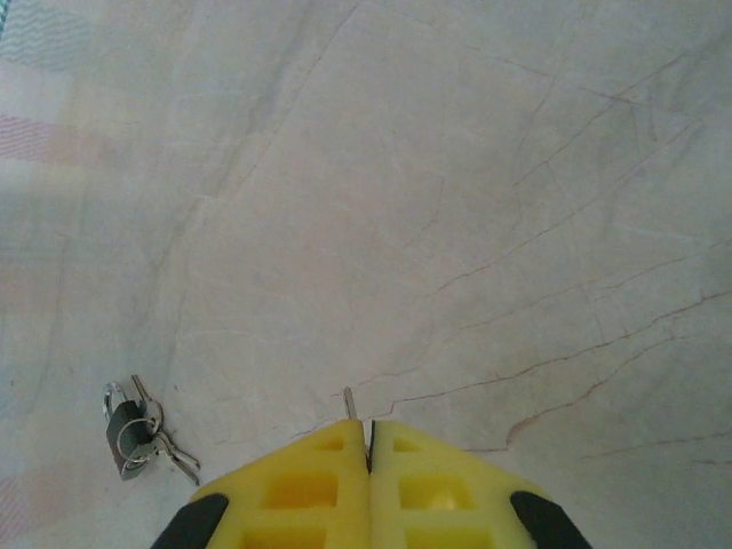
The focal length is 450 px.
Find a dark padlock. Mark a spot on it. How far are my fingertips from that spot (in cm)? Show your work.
Where the fingertips would meet: pixel (367, 445), depth ≈ 9.3 cm
Dark padlock: pixel (128, 426), depth ≈ 22.9 cm
Ahead = object depth - fingertip depth = 22.9 - 9.3 = 13.6 cm
Right of the fingertips ≈ -12.1 cm
Down from the fingertips ≈ 4.2 cm
Total distance = √(ahead² + right² + down²) = √(13.6² + (-12.1)² + 4.2²) = 18.7 cm
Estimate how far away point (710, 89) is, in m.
0.08
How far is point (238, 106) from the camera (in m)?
0.18
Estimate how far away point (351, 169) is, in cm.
14.0
